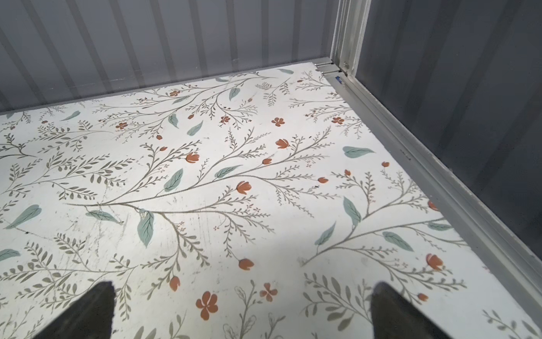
The camera sees pixel <25, 136> at a depth of 317mm.
Out of pixel <397, 240> and pixel <247, 338>, the one further from the camera is pixel <397, 240>.
A string stretched from pixel <18, 121> to pixel <162, 307> would measure 365mm.
Of the two, pixel <18, 121> and pixel <134, 217>, the farther is pixel <18, 121>.
